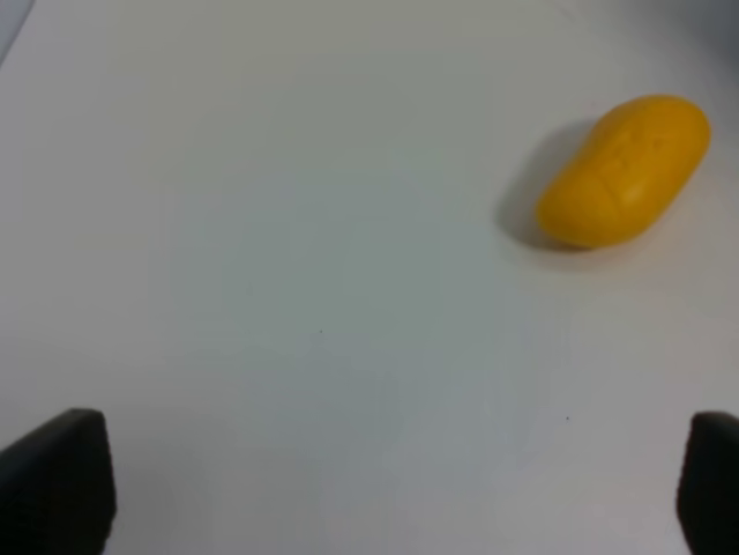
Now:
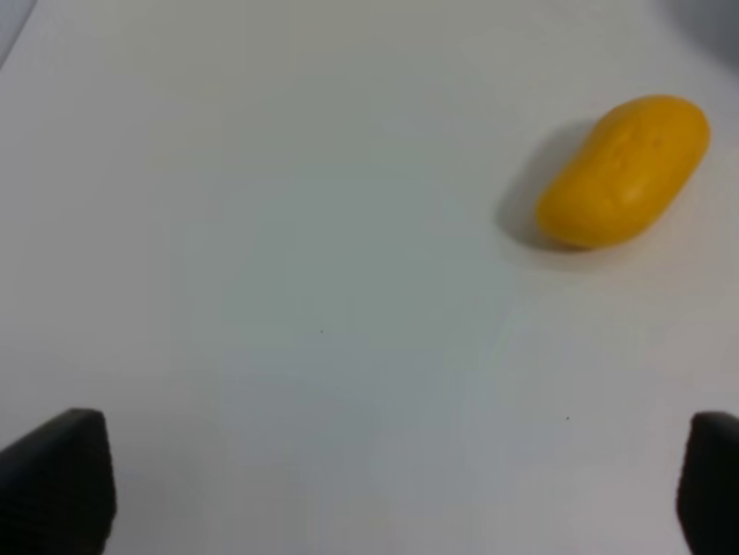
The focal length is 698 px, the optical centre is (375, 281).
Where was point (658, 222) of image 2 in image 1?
[659, 222]
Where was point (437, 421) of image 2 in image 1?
[437, 421]
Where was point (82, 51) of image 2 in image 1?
[83, 51]
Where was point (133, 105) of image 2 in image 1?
[134, 105]
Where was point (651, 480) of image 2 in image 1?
[652, 480]
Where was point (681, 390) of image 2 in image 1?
[682, 390]
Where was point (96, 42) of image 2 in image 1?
[97, 42]
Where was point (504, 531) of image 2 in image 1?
[504, 531]
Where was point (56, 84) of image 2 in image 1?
[57, 84]
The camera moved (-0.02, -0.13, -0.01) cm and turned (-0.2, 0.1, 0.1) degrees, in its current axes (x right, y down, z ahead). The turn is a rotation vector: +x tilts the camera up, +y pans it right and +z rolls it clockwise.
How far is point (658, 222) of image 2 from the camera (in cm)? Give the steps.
Match in image 1: (659, 222)
Lens distortion: small
Without the rotation = (659, 222) rotated by (0.2, -0.1, -0.1) degrees = (658, 219)
Disparity in y = 219 - 222 = -3 px, too small to triangulate
Estimated depth ≈ 43.6 cm
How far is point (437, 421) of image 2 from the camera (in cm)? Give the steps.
Match in image 1: (437, 421)
Lens distortion: small
Without the rotation = (437, 421) rotated by (0.2, -0.1, -0.1) degrees = (436, 418)
Disparity in y = 418 - 421 = -3 px, too small to triangulate
Estimated depth ≈ 37.6 cm
